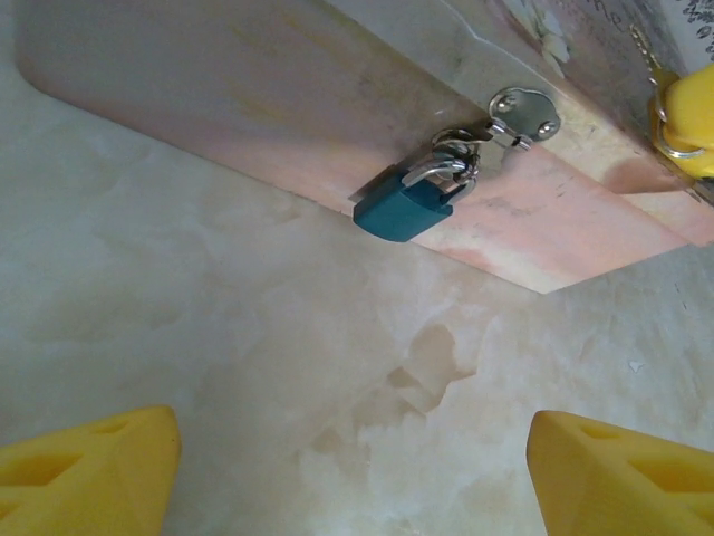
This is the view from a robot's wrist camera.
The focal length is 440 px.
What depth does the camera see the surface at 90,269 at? 11.4 cm
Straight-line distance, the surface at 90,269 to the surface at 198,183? 4.3 cm
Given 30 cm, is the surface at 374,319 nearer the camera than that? Yes
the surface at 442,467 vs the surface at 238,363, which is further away The surface at 442,467
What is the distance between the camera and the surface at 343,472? 13.3 cm
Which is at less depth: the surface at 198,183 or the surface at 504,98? The surface at 504,98
